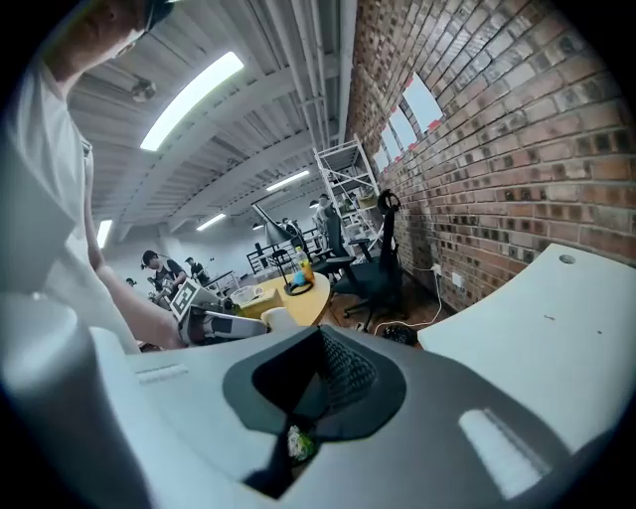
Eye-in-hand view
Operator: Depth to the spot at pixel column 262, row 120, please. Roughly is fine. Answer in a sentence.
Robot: The spot at pixel column 262, row 120 appears at a camera distance of 202 centimetres.
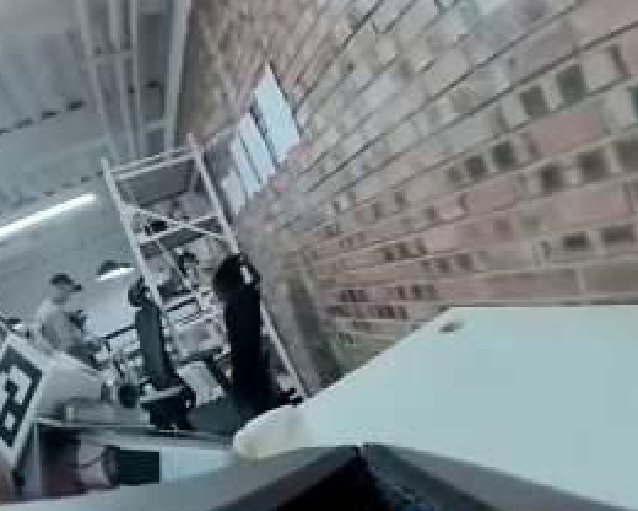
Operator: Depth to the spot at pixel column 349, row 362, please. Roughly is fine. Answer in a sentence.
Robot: The spot at pixel column 349, row 362 appears at a camera distance of 160 centimetres.
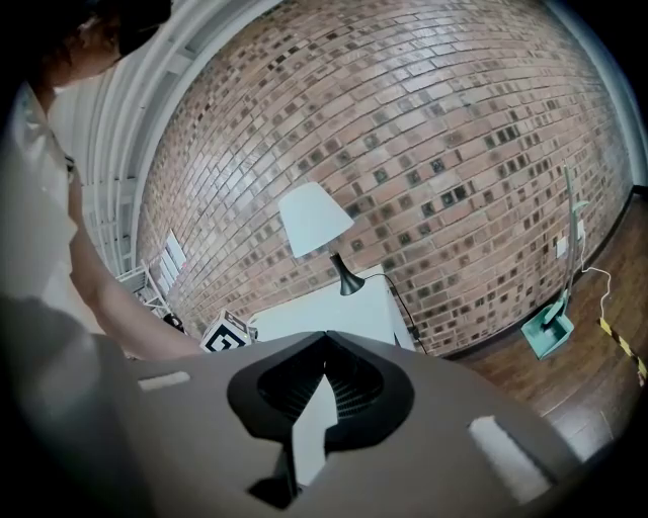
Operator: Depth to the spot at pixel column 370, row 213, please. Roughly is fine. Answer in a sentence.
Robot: The spot at pixel column 370, row 213 appears at a camera distance of 53 centimetres.
